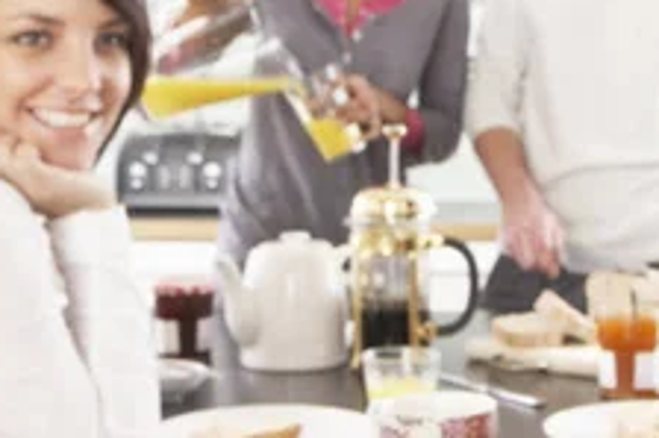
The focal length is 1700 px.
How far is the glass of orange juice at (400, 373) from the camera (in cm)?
159.6
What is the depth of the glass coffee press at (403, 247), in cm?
187.5
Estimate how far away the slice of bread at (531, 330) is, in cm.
189.3
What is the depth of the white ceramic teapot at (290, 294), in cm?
189.3
